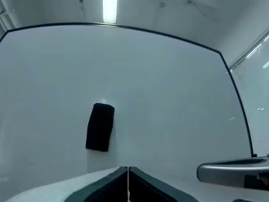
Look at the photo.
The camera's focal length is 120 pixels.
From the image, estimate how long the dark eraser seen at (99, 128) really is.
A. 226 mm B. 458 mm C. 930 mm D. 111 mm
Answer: D. 111 mm
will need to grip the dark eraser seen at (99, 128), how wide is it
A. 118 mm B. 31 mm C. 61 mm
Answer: C. 61 mm
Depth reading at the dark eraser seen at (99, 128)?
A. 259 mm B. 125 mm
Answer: A. 259 mm
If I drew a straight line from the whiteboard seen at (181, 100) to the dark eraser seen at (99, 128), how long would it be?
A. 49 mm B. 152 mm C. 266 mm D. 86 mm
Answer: C. 266 mm
